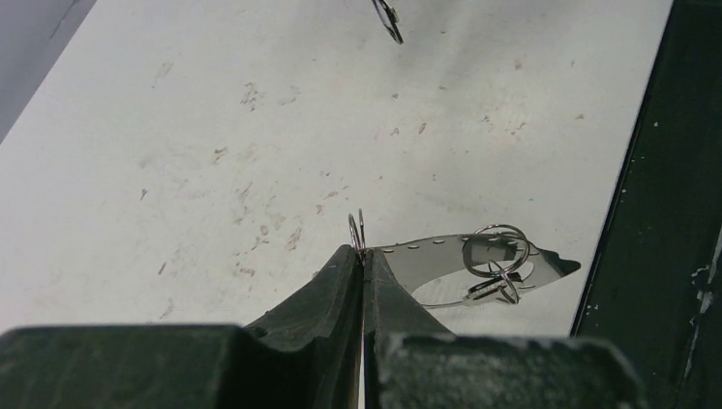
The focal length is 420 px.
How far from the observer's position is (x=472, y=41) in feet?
1.228

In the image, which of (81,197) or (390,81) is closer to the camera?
(390,81)

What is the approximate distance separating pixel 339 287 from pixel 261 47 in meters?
0.421

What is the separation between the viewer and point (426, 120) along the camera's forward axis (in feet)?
1.189

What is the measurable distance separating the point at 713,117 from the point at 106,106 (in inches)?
24.06

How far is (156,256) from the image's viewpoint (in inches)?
16.28

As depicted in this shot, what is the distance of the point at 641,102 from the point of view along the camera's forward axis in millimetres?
308

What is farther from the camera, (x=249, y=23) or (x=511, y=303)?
(x=249, y=23)

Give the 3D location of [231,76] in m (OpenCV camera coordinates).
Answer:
(-0.141, -0.140, 0.463)

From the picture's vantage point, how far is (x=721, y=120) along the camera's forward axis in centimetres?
28.2

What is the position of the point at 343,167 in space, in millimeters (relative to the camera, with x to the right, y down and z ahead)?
(-15, -33, 375)

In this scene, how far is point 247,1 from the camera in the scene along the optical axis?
498mm

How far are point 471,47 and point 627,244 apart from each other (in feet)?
0.691

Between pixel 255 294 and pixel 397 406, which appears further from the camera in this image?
pixel 255 294

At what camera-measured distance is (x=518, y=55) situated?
0.354m

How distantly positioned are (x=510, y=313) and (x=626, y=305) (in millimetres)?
74

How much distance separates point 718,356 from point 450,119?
243 millimetres

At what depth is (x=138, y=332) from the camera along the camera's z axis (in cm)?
3.4

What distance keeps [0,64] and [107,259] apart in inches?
14.22

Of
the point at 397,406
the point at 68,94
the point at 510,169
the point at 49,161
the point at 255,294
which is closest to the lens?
the point at 397,406

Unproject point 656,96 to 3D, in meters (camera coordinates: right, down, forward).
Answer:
(0.222, -0.081, 0.303)

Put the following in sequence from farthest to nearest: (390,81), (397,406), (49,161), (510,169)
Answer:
(49,161), (390,81), (510,169), (397,406)

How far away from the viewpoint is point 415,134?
0.362 meters
